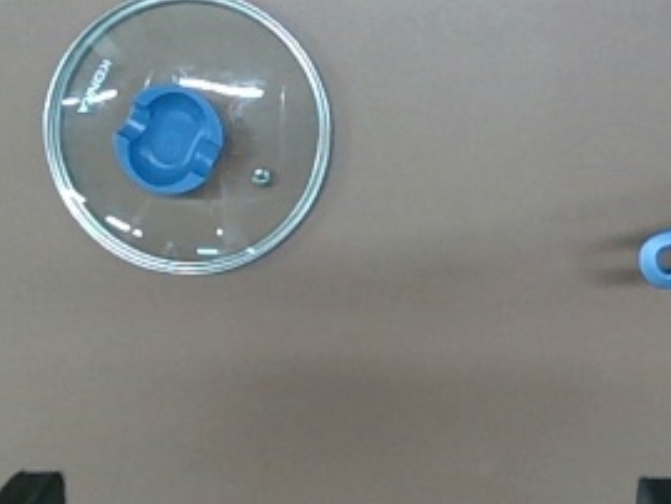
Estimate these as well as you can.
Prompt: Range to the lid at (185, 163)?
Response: about 54.7 cm

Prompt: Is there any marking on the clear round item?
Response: Yes, there is pale lettering on the glass near its left edge.

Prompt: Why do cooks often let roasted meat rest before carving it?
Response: Resting helps the meat hold on to its juices when it is cut.

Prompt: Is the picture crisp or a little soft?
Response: A little soft and grainy

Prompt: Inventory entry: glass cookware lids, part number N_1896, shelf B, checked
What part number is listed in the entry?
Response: N_1896

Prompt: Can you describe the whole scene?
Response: A round glass lid with a blue knob lies on a plain greyish-brown surface at the upper left. Part of a blue, ring-like end pokes in at the right edge. Two dark gripper tips show at the bottom corners.

